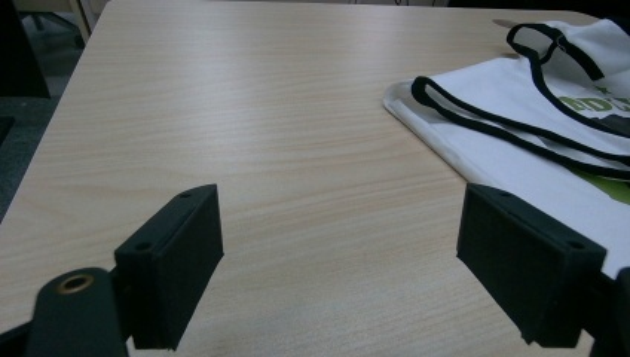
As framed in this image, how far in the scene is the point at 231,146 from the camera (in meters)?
0.197

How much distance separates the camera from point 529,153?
22.0cm

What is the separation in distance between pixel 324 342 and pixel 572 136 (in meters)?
0.241

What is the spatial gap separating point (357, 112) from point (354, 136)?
3.2 cm

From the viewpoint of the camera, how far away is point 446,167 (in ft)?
0.672

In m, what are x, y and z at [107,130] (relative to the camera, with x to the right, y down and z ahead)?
(-0.127, -0.030, 0.197)

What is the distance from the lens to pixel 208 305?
4.84 inches

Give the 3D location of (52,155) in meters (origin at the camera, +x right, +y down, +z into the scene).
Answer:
(-0.144, -0.013, 0.175)

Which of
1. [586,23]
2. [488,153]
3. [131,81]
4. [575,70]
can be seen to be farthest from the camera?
[586,23]

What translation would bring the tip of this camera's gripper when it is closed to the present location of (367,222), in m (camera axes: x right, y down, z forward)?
(0.017, 0.015, 0.049)

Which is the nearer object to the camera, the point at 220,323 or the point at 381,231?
the point at 220,323

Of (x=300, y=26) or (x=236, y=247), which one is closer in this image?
(x=236, y=247)

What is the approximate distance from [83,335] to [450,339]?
0.121 metres

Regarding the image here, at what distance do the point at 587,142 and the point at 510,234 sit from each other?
0.717 ft

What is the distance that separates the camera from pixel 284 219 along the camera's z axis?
0.521ft

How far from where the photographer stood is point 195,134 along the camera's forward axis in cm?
20.2

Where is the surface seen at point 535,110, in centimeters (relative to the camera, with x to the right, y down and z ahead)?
(18.1, -5.6, 26.3)

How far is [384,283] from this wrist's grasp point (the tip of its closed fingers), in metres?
0.049

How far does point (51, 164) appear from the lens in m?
0.170

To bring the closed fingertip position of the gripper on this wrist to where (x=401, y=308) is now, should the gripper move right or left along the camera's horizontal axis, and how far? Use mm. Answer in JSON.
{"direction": "right", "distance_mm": 26}

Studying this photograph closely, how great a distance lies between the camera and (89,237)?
0.457 feet

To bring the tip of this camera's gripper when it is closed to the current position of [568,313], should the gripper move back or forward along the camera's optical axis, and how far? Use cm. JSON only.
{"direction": "back", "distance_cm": 4.8}

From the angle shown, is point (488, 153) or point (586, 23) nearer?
point (488, 153)

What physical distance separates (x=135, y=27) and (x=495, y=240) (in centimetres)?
37.3

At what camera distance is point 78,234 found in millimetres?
140

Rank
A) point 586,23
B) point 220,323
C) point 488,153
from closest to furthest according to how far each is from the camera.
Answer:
point 220,323 < point 488,153 < point 586,23

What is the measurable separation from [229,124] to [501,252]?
178 millimetres
